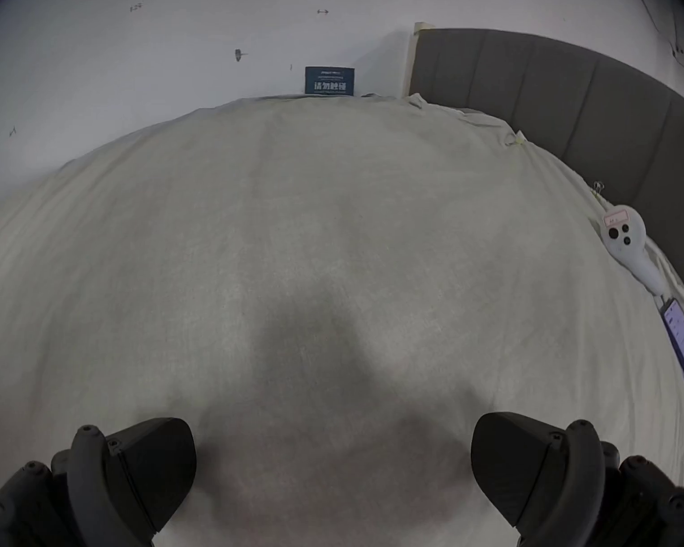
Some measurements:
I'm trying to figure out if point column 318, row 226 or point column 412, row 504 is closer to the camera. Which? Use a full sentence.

Weighing point column 318, row 226 against point column 412, row 504 for camera distance, the nearer is point column 412, row 504.

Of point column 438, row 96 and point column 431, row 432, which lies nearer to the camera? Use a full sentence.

In the depth comparison of point column 438, row 96 and point column 431, row 432, the closer one is point column 431, row 432.

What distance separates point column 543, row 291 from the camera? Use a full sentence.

The image puts point column 543, row 291 at a depth of 13.7 cm.

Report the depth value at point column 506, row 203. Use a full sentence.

From the viewpoint of this photo, point column 506, row 203 is 21.0 cm away.

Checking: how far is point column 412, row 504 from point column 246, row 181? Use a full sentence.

Measured point to point, point column 412, row 504 and point column 246, row 181 are 24.0 cm apart.

